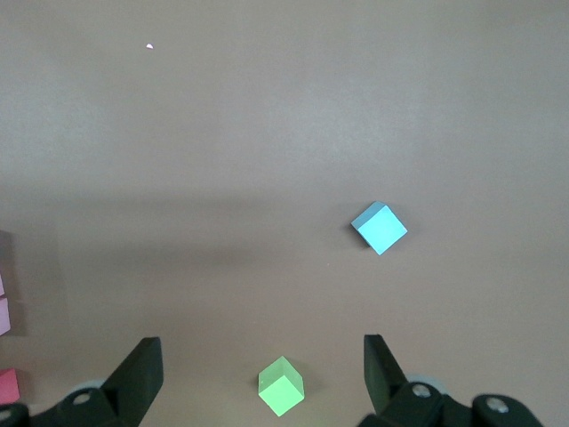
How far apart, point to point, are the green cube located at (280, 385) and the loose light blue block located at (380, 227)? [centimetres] The distance is about 32.6 centimetres.
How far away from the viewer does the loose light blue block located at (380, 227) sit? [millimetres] Somewhere near 555 millimetres.
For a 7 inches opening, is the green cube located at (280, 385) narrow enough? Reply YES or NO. YES.
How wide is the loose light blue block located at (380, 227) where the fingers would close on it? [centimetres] I'd put it at 6.3 centimetres.
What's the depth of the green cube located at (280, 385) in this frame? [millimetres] It's 600 millimetres away.
